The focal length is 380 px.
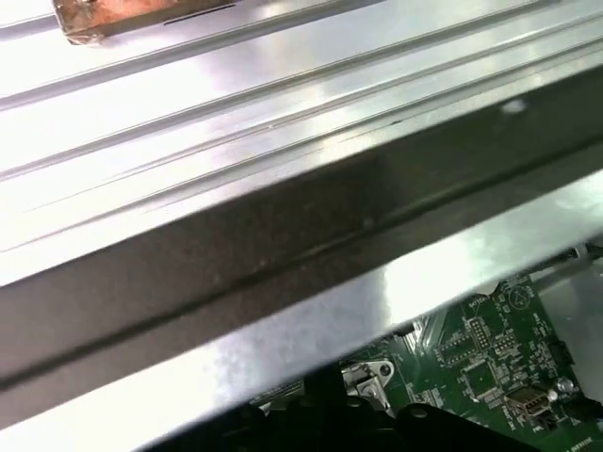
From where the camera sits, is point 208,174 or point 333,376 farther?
point 208,174

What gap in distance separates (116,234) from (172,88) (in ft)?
0.286

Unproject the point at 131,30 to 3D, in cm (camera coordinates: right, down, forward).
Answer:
(-9.6, -11.3, 21.0)

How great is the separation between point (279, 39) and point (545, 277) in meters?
0.214

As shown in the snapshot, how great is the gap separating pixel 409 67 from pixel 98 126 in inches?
7.29

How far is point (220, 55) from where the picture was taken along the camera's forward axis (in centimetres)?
21.6

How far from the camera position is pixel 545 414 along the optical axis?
0.613ft

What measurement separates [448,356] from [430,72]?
0.169m

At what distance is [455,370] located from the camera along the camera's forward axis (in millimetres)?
190

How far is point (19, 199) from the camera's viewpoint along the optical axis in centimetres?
19.3

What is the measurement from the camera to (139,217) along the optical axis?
20.0cm

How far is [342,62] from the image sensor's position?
0.225m

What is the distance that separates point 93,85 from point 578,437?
32.1cm

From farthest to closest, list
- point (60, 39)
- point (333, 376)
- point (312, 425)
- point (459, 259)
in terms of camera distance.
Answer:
point (60, 39)
point (333, 376)
point (312, 425)
point (459, 259)

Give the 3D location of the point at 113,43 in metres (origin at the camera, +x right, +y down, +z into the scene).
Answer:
(-0.105, -0.105, 0.209)

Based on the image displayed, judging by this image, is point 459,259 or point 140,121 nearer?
point 459,259

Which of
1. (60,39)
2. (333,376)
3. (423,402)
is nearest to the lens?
(333,376)

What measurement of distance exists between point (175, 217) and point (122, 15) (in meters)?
0.115

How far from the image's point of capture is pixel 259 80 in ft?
0.711

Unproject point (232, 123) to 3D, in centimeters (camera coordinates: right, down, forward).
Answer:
(-3.8, -6.0, 21.2)

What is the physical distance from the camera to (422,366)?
188 mm

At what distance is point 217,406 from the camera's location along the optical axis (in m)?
0.035

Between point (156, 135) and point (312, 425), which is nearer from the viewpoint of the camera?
point (312, 425)
